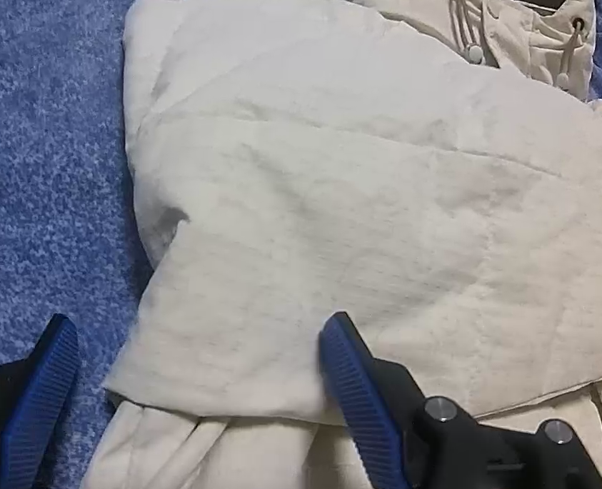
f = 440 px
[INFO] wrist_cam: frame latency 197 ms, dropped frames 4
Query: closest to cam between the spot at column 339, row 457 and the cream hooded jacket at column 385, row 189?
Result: spot at column 339, row 457
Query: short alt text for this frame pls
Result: Gripper over folded cream fabric on blue
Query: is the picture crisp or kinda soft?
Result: It's a bit soft, with fine detail smeared, but the main shapes are clear.
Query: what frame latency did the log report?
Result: 197 ms
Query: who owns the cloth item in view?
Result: Can't tell from the photo
